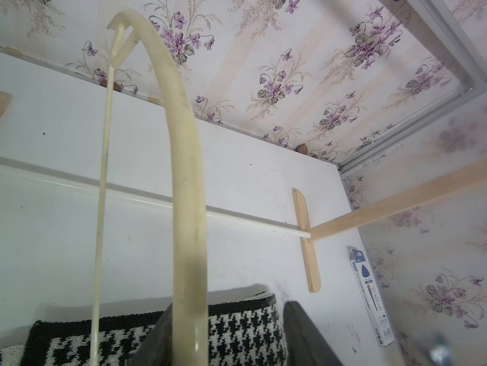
How much up or down, in end-effector terms, separates the jaws' aim from the black-and-white houndstooth scarf?
6.7 inches down
How far should the end effector advance along its axis to be level with the black-and-white houndstooth scarf?
roughly 2.7 inches
In which direction and by how much should the end effector translate sideways to align with the black-and-white houndstooth scarf?
7.5 inches left
